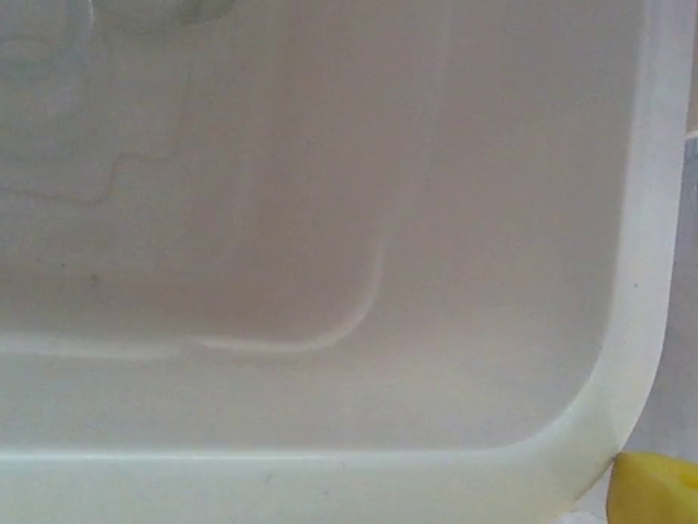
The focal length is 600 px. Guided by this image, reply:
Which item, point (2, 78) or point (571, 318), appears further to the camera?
point (2, 78)

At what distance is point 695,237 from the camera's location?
0.37m

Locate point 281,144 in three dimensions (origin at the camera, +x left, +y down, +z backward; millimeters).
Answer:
(24, -43, -221)

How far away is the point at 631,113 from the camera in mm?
91

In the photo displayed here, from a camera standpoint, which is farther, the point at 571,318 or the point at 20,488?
the point at 571,318

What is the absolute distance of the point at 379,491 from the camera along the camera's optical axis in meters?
0.07

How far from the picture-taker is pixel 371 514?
0.223 ft

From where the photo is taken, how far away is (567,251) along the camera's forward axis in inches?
3.74

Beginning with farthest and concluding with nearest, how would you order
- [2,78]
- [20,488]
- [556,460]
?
[2,78]
[556,460]
[20,488]

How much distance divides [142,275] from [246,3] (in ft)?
0.36

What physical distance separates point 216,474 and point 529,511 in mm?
42

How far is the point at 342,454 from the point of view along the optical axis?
67 millimetres

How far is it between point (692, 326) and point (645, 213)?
321mm

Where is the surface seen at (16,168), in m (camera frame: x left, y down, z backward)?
(0.105, -0.029, -0.195)

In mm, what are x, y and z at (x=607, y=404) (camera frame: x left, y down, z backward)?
(-38, 21, -84)

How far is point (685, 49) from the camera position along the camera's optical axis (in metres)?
0.09

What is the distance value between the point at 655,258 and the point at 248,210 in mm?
159

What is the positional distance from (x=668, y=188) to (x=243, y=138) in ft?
0.53

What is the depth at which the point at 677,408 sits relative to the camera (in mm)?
344

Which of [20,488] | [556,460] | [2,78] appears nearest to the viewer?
[20,488]

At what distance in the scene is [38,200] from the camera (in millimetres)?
197

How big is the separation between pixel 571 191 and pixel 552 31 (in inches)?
1.30

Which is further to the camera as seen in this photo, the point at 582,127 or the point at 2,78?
the point at 2,78
